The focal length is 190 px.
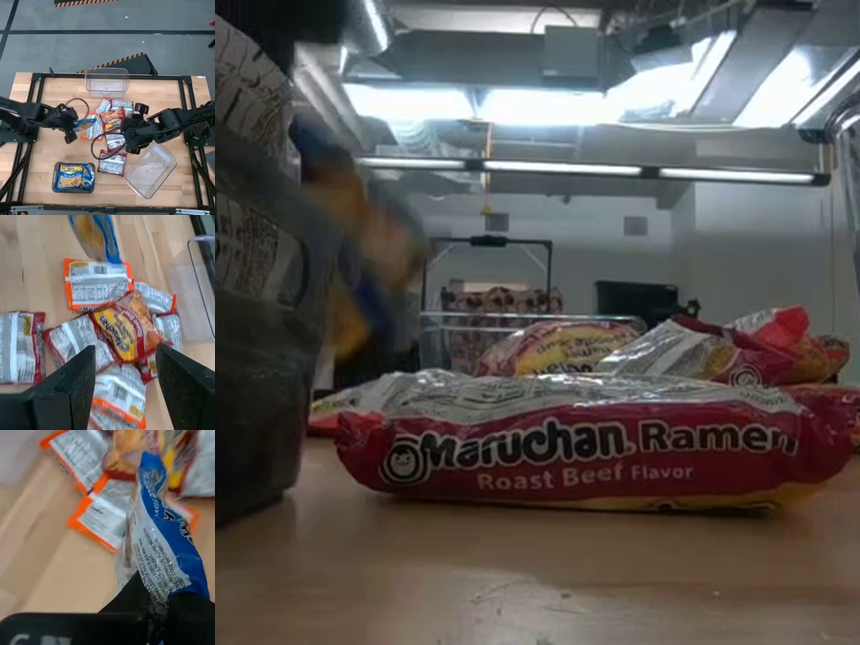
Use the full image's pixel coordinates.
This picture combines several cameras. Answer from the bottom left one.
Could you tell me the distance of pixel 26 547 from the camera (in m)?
0.291

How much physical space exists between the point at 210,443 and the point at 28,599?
32.2 centimetres

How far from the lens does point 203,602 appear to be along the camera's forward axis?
0.061 m

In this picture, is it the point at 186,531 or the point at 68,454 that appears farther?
the point at 68,454

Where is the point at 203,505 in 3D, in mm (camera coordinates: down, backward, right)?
(-48, -275, 145)

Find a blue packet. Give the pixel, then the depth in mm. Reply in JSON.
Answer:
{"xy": [164, 549], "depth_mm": 81}

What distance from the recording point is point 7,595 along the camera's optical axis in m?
0.277

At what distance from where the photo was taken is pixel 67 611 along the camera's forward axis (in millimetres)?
262

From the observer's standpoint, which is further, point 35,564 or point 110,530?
point 35,564

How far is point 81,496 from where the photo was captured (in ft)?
0.988

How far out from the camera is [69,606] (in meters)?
0.263

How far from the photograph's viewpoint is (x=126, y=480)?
263mm

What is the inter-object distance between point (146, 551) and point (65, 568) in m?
0.207

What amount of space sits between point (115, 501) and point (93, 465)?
0.199 ft

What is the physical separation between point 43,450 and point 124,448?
6.18 inches

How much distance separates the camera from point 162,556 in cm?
8.1

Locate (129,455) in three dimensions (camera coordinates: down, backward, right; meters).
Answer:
(-0.100, -0.237, 0.027)

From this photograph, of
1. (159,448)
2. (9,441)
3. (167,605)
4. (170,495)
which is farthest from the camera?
(9,441)
